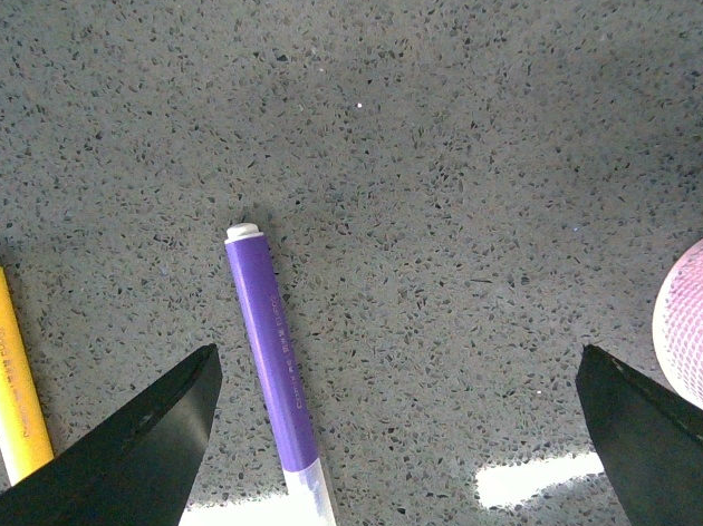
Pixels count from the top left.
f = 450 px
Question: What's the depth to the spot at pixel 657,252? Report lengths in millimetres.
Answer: ~172 mm

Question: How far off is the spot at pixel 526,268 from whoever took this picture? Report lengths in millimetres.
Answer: ~174 mm

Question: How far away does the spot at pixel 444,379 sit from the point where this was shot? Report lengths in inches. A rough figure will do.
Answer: ~7 in

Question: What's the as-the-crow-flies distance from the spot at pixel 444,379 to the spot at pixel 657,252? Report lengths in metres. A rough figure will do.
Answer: ~0.10 m

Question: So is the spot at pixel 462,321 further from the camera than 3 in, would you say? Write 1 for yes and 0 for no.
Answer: 1

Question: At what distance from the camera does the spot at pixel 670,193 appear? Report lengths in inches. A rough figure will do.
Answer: ~7 in

